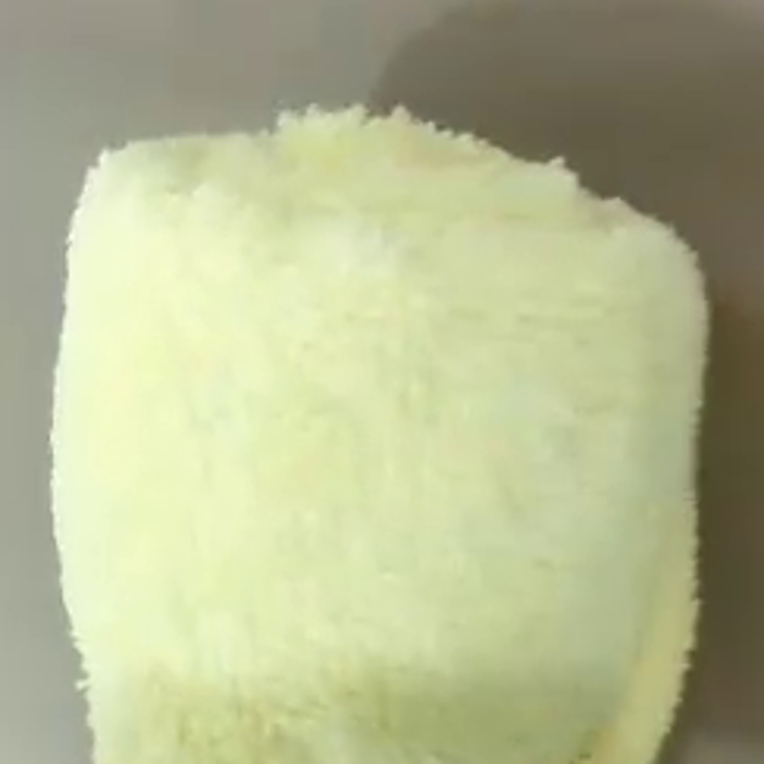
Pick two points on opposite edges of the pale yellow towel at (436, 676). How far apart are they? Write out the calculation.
Real size ≈ 6.8 cm
Opposite edges: (82, 676), (684, 676)
Size in pixels = 684 − 82 = 602 px
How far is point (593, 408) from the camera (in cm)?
10.7
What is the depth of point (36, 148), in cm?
21.4
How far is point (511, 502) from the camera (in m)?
0.109
